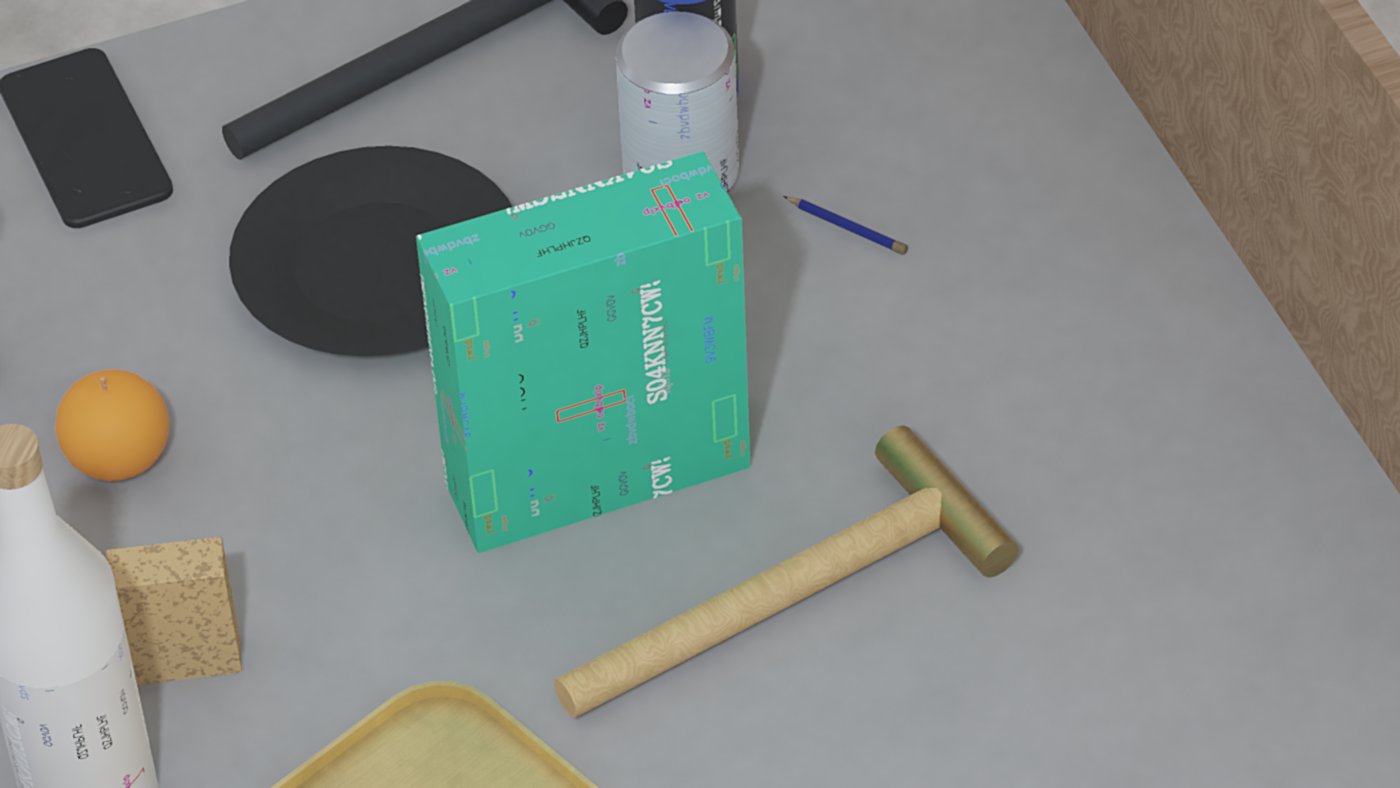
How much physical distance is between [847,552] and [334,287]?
39.7 centimetres

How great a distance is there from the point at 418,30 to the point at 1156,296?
521 millimetres

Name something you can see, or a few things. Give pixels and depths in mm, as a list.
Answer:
- box (588,349): 2357 mm
- plate (352,246): 2616 mm

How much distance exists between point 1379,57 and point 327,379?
26.54 inches

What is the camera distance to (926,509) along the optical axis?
2429mm

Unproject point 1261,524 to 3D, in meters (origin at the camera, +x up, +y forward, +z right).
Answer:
(-0.077, 2.444, 0.331)

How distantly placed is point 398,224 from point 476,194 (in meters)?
0.053

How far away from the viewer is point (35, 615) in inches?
85.24

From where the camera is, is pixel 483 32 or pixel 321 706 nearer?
pixel 321 706

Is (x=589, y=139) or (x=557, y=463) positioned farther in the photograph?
(x=589, y=139)

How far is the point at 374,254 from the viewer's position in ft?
8.566

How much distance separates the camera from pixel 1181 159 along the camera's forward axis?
103.76 inches

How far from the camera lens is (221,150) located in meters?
2.684

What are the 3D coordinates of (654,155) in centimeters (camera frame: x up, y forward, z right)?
(14.9, 259.7, -2.9)

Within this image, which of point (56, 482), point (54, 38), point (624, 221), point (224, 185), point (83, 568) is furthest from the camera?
point (54, 38)

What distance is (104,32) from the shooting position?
398.8 centimetres

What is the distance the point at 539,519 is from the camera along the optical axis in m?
2.446

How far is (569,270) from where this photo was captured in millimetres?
2305
